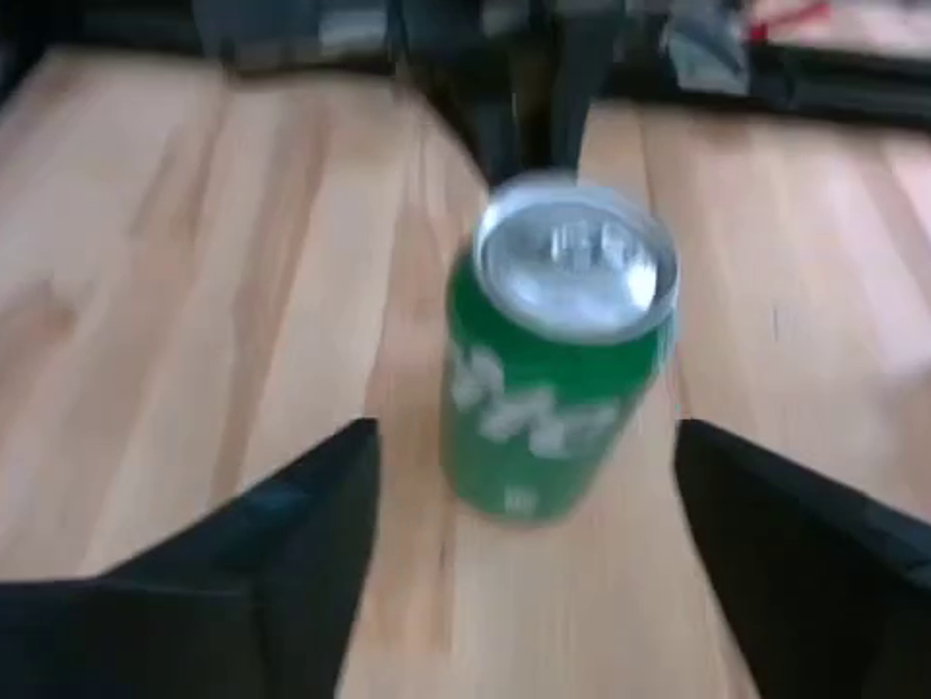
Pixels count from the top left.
Prompt: To pick up the green Sprite can located at (563,274), how wide is it across? Tell me briefly.
Response: Best guess: 58 mm.

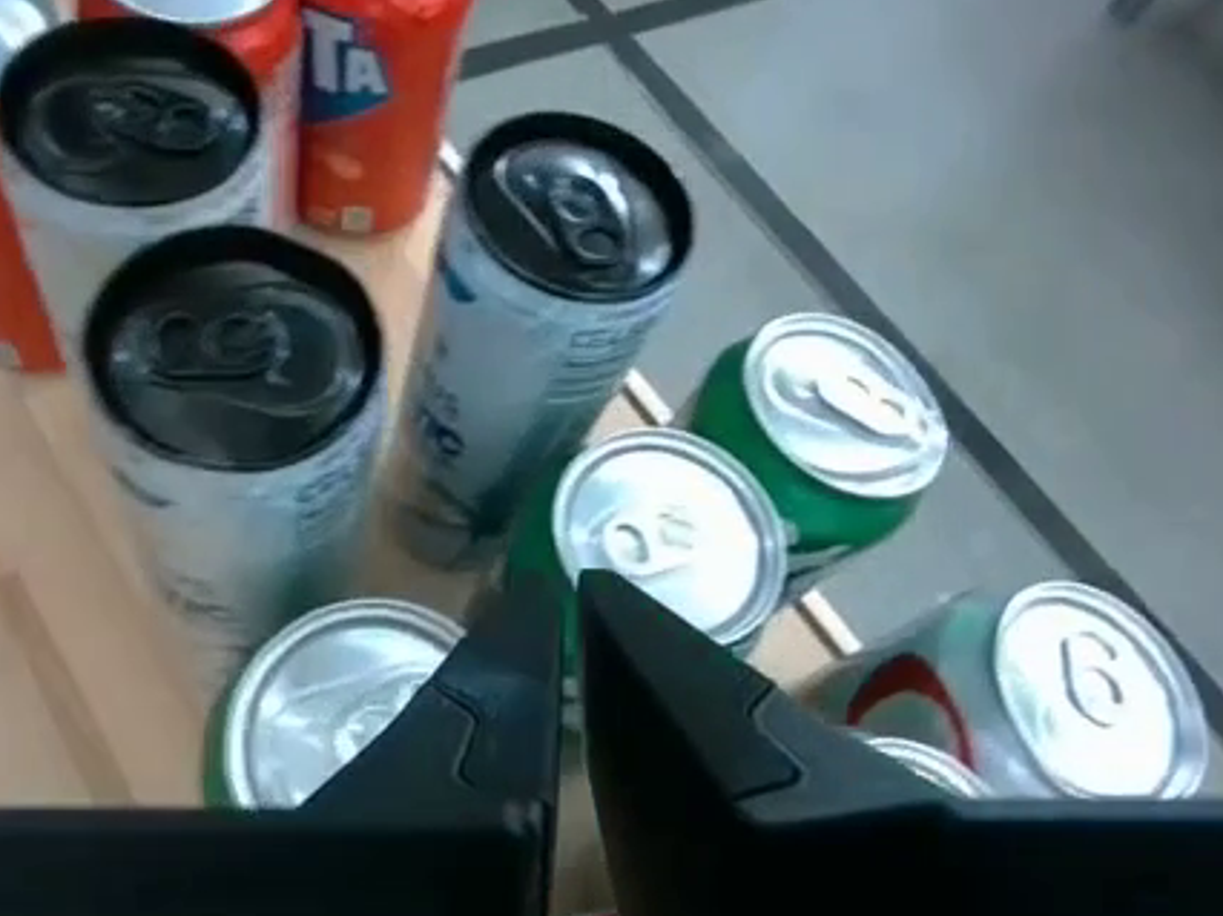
Prompt: To pick up the silver-white can located at (569,219), how wide is it across? Tell me briefly.
Response: Best guess: 48 mm.

